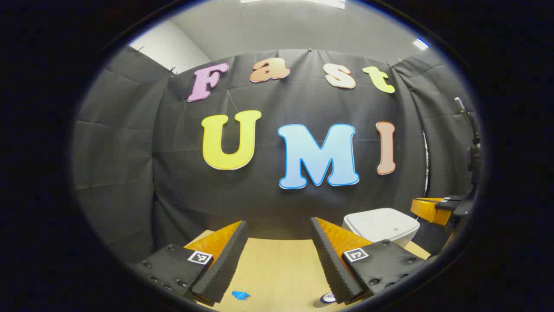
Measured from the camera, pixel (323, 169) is 64.8 cm away.
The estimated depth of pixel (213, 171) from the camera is 68.3 cm.
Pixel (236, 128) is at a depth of 69.3 cm.
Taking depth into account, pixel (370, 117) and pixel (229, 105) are 84.7 cm apart.
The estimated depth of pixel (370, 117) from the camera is 67.5 cm.
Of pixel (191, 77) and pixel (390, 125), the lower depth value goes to pixel (390, 125).
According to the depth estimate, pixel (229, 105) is 70.3 cm from the camera.
